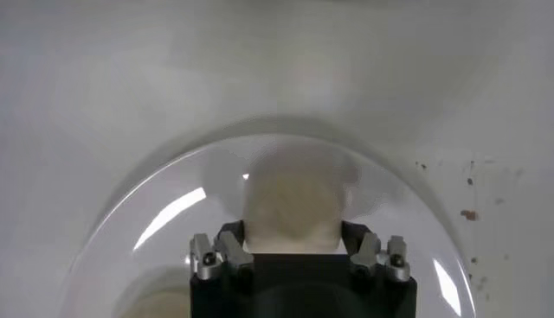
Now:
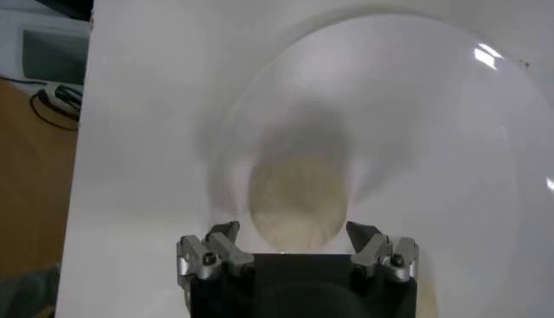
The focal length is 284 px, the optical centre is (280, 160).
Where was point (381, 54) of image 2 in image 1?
[256, 170]
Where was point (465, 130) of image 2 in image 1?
hidden
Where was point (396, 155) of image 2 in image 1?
hidden
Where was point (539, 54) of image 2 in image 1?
[432, 154]
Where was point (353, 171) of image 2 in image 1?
hidden
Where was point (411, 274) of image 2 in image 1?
on the gripper
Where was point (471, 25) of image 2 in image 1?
[358, 127]
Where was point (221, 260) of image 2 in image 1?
on the gripper
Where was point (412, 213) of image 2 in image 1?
out of view
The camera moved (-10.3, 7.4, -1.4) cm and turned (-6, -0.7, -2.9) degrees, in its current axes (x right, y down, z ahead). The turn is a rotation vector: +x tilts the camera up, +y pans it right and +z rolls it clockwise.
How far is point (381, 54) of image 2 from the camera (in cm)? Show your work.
In image 1: (256, 170)
Lens distortion: small
Without the rotation = (256, 170) rotated by (6, 0.7, 2.9) degrees = (260, 139)
Parallax in x = 260 − 381 = -121 px
Pixels from centre = 260 − 280 = -20 px
Depth = (focal length × move right − pixels from centre × move ahead) / parallax = (284 × (-10.3) − (-20) × (-1.4)) / (-121) = (-2925.2 − 28) / (-121) = -2953.2 / (-121) = 24.4 cm
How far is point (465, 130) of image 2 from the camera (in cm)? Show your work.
In image 1: hidden, so can't triangulate
Estimated depth ≈ 25.9 cm
